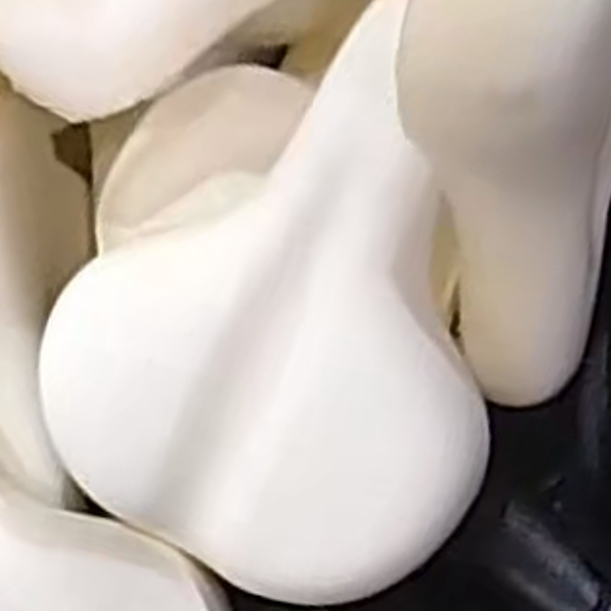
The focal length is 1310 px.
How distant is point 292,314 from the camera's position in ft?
1.752

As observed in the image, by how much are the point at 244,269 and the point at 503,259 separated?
0.107m

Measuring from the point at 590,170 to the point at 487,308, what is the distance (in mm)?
75

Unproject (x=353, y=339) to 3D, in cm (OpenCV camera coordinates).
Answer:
(1.9, 1.4, 53.0)

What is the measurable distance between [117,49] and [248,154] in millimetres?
85

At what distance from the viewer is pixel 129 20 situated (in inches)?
22.43

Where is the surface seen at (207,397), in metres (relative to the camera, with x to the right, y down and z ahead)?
(-0.041, 0.039, 0.548)

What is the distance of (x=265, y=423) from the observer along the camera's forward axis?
538mm

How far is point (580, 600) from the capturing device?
0.570 metres

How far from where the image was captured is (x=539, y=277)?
546 millimetres

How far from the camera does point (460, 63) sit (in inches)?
17.66

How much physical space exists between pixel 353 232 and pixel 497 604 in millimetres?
190

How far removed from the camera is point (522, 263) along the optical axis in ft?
1.787

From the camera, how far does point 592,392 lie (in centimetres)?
64.1

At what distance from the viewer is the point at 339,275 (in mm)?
529

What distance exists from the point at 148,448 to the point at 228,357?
54 millimetres

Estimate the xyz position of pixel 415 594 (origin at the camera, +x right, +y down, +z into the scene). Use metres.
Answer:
(0.051, 0.135, 0.602)
